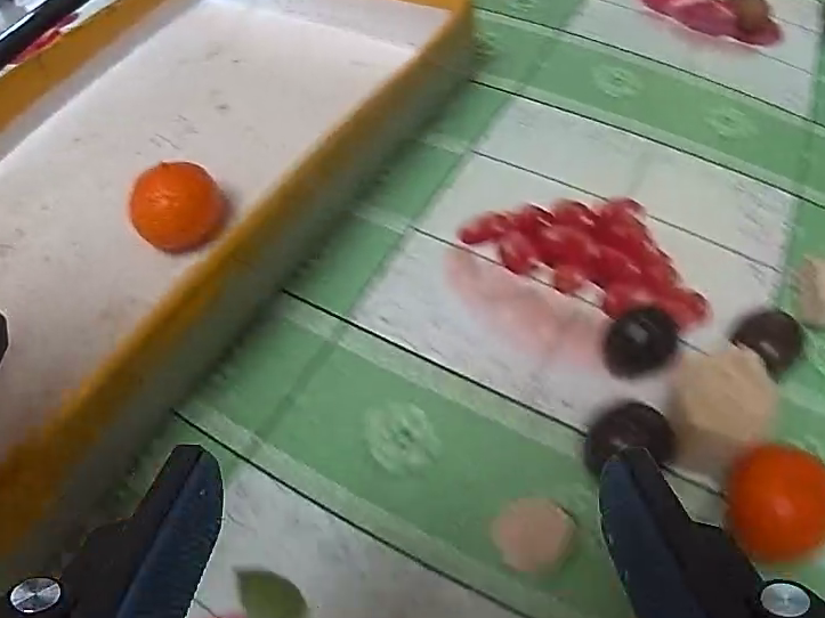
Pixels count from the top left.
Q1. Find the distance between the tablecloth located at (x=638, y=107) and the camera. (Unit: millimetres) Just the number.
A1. 303

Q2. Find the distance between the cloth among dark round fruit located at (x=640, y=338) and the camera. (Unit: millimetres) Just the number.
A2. 208

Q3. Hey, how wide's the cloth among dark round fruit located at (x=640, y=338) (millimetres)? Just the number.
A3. 26

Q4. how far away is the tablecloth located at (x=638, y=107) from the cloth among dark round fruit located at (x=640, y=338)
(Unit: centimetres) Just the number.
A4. 13.9

